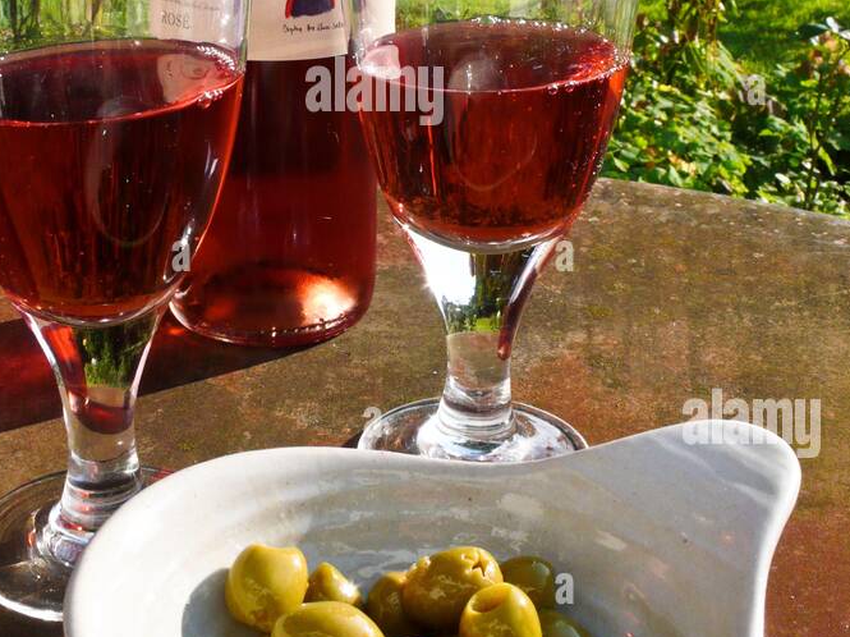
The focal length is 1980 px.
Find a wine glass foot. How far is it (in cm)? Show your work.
Position in the image: (467, 450)
Opposite edges: (364, 432), (587, 441)
Size in pixels = sqrt((587 - 364)^2 + (441 - 432)^2) = 223 px
True size ≈ 6.2 cm
Distance = focal length * true size / size in pixels = 1980 * 6.2 / 223 = 55.0 cm
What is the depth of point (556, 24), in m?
0.537
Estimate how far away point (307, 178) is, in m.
0.621
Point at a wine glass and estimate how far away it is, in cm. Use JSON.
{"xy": [81, 173], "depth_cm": 48.0}
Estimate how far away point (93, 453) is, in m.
0.512
